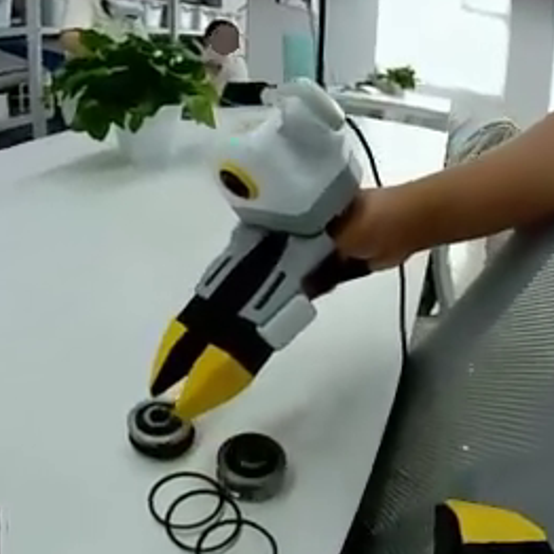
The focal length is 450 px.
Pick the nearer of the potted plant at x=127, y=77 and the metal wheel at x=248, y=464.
the metal wheel
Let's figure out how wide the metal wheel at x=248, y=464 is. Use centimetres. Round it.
4 cm
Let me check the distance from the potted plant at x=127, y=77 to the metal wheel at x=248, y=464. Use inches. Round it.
32 in
